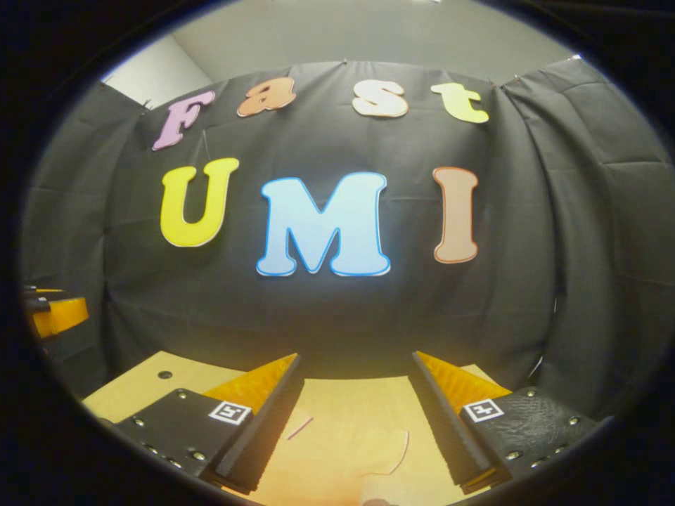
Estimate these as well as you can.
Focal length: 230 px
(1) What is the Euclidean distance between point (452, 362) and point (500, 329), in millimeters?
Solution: 210 mm
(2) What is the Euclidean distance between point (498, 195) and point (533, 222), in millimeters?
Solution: 183 mm
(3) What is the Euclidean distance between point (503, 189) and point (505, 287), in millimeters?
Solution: 422 mm
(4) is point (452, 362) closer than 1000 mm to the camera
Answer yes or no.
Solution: Yes
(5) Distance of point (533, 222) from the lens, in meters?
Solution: 0.598 m
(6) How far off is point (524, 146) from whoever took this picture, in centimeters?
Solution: 64.2 cm
